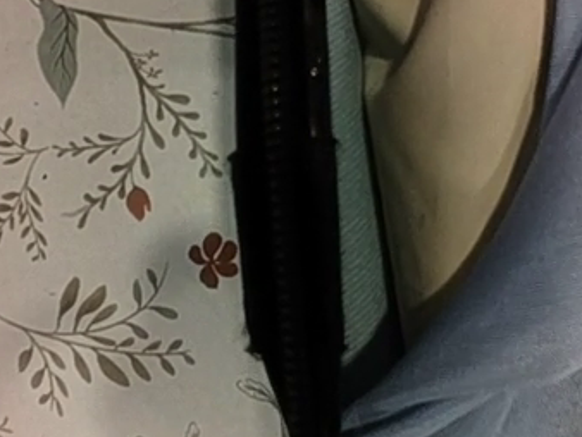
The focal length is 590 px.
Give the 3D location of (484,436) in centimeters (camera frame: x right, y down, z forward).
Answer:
(3.3, 3.8, 9.3)

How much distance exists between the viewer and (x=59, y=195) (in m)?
0.18

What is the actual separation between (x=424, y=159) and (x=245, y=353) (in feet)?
0.36

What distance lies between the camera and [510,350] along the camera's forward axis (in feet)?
0.28

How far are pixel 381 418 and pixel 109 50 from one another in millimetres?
151

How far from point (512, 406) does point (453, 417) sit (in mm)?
10

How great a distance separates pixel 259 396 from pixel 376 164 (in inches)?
4.15

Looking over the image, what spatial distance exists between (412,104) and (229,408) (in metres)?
0.13

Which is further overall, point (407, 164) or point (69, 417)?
point (69, 417)

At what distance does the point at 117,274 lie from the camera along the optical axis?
18.7 cm

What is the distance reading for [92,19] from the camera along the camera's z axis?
188mm

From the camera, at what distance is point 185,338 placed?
189 millimetres

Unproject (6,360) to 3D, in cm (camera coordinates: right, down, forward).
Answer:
(-9.7, 4.9, 18.1)

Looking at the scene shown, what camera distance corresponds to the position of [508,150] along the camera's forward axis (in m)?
0.10

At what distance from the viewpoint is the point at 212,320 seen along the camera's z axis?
0.624 ft

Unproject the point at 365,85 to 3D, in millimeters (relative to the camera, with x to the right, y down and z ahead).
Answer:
(15, -27, 117)

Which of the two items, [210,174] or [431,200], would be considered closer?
[431,200]

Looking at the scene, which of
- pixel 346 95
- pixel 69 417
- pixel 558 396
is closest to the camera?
pixel 558 396

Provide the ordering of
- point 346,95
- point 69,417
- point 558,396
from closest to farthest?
1. point 558,396
2. point 346,95
3. point 69,417

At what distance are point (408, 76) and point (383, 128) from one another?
0.041 ft

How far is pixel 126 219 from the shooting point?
188mm

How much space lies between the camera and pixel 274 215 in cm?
7.7

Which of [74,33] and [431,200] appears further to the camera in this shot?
[74,33]
